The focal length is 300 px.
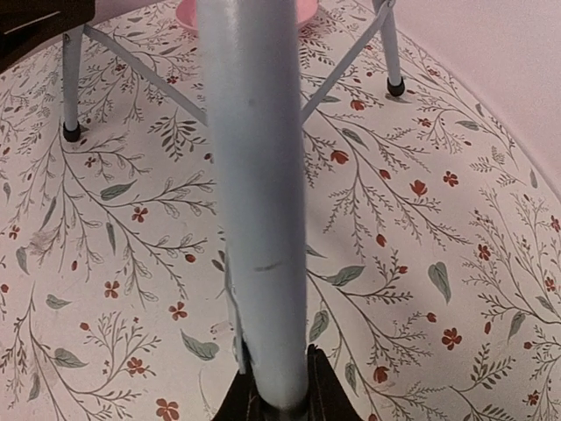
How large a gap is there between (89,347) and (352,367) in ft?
0.595

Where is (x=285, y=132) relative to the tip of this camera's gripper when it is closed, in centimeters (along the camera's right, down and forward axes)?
(-0.1, -6.3, -5.2)

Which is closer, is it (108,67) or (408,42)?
(108,67)

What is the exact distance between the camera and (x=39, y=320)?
0.553 ft

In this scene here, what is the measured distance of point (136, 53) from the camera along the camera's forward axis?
327mm

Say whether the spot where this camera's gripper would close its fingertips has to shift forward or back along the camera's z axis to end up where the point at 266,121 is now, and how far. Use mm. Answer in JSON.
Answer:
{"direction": "back", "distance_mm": 54}

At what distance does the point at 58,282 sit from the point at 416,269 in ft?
0.909

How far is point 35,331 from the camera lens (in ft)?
0.539

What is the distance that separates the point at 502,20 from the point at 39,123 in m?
0.579

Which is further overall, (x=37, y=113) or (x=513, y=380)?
(x=37, y=113)

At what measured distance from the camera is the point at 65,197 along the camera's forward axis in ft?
0.726

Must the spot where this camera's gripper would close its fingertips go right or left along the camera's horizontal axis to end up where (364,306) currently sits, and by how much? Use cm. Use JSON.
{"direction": "right", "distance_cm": 5.5}

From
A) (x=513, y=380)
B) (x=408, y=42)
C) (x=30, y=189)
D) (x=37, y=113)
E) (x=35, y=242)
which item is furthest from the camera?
(x=408, y=42)

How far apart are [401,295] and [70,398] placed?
0.822 feet

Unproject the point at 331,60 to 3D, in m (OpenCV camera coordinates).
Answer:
(0.060, -0.176, 0.322)

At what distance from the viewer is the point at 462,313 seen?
0.187 meters

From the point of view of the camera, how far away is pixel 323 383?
6.8 cm

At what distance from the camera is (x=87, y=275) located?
190mm

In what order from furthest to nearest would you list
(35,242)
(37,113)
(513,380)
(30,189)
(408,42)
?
(408,42), (37,113), (30,189), (35,242), (513,380)

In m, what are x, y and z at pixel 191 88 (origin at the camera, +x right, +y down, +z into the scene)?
(-0.095, -0.127, 0.289)

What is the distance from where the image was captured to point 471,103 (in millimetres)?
305

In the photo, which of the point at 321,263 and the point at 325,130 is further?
the point at 325,130

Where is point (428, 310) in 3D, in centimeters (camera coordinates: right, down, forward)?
(10.6, 7.3, 18.9)

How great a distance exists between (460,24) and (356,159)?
0.283 meters

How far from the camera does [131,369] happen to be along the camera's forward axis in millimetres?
162

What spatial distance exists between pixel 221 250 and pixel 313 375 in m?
0.145

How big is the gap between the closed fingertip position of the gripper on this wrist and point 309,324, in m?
0.095
